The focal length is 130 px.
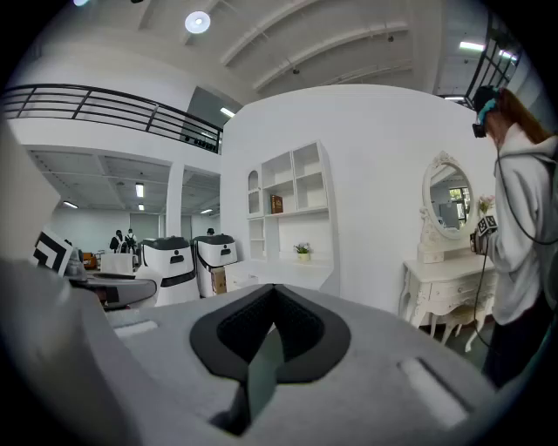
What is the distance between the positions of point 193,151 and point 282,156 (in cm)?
192.7

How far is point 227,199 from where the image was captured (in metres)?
2.30

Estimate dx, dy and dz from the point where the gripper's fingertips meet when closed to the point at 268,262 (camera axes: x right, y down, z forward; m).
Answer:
(-0.098, 0.402, 1.286)

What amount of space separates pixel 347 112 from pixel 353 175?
751mm

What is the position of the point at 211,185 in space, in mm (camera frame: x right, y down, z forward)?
(-1866, -984, 3422)

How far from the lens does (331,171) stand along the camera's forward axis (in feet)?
4.08

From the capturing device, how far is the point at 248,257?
1.95m

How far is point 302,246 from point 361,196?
748mm

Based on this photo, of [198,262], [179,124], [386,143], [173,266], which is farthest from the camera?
[179,124]

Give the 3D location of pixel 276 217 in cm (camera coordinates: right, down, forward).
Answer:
(-1.1, -4.2, 155.1)

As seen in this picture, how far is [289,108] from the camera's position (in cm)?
152.6

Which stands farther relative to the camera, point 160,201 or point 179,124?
point 160,201

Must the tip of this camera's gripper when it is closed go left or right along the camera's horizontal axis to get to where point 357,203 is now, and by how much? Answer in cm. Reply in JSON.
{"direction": "right", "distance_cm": 74.6}

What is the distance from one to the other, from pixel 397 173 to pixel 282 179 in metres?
1.21

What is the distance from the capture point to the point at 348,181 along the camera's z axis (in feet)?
3.77

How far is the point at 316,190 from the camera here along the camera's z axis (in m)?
1.33

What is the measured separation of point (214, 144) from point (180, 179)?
1.32 metres

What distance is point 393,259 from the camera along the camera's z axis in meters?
0.91

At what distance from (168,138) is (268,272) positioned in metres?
2.71

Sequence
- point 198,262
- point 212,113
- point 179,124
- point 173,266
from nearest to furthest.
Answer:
point 173,266 < point 198,262 < point 179,124 < point 212,113

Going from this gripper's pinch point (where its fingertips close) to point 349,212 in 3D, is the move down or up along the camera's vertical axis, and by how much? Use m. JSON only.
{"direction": "up", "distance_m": 0.127}

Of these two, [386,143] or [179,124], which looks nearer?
[386,143]

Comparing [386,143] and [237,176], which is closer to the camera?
[386,143]

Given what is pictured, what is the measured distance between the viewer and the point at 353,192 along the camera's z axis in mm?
1125

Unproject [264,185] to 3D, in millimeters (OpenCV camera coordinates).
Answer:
(-151, -402, 1484)

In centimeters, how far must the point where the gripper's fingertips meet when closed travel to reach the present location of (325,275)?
91.3

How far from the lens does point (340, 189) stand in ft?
3.93
